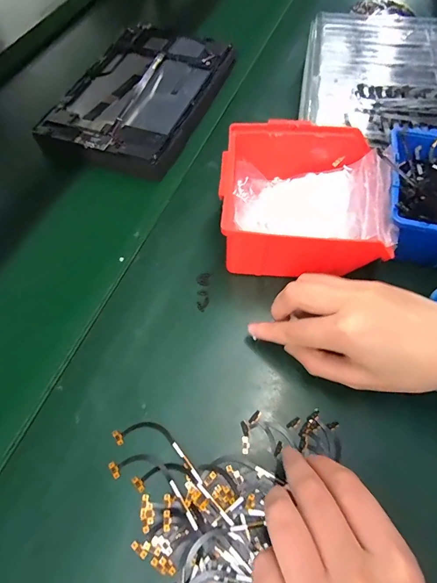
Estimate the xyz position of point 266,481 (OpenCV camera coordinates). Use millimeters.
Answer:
(32, 125, 231)

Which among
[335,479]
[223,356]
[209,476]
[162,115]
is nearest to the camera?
[335,479]

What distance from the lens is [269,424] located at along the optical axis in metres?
0.254

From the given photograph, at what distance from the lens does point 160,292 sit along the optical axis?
0.312m

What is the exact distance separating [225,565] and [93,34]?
1.558 meters

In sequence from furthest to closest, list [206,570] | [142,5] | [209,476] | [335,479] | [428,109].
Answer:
[142,5], [428,109], [209,476], [206,570], [335,479]

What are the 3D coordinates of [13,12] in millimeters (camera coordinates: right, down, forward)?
(-648, -882, 1112)

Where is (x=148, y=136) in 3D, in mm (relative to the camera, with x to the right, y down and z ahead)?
(-74, -164, 374)

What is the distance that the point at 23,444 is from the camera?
0.249 m

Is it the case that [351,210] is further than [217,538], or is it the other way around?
[351,210]

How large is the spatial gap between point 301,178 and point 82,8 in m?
1.314

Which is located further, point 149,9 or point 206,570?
point 149,9

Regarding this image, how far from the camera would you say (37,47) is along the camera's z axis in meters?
1.209

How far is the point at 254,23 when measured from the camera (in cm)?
123.3

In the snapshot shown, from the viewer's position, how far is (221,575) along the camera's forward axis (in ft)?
0.675

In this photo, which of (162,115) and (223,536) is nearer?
(223,536)

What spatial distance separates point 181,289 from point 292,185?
0.149 m

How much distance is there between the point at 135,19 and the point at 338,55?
1172 mm

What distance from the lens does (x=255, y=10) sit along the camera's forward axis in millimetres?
1196

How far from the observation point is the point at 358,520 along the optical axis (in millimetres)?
165

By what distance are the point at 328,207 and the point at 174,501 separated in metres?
0.262

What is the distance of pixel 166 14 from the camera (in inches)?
50.70

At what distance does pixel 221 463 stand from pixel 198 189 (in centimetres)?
25.1
